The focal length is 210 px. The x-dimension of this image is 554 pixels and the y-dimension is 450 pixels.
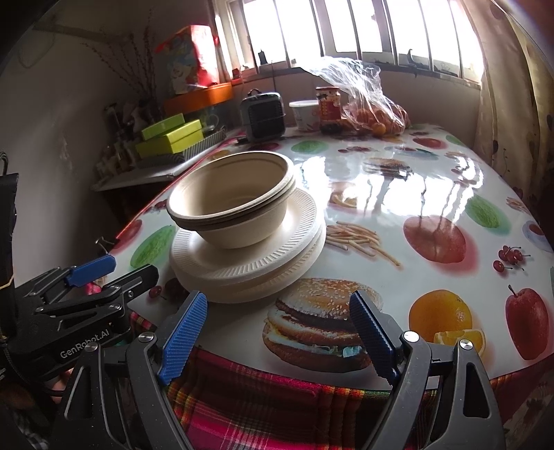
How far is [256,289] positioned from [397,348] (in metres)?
0.120

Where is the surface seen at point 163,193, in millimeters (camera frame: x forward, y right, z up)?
(419, -250, 92)

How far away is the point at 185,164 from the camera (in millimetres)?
585

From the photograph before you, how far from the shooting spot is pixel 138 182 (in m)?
0.615

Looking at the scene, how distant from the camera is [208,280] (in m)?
0.170

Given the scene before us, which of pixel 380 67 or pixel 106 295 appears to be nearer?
pixel 106 295

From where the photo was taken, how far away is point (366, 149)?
1.326 feet

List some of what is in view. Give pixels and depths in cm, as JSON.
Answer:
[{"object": "plaid cloth", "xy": [263, 398], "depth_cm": 12.0}]

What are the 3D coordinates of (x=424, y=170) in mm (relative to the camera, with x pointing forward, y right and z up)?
(306, 267, 117)

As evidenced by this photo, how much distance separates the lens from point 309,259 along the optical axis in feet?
0.606

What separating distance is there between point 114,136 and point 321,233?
1.217 m

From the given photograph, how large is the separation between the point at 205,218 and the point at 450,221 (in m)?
0.277

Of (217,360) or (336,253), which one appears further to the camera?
(336,253)

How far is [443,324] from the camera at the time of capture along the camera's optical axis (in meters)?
0.121

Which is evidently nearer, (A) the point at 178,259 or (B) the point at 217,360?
(B) the point at 217,360

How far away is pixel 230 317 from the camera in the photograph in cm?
17.1

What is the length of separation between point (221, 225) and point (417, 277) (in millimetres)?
176

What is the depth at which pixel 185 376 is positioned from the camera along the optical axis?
140mm
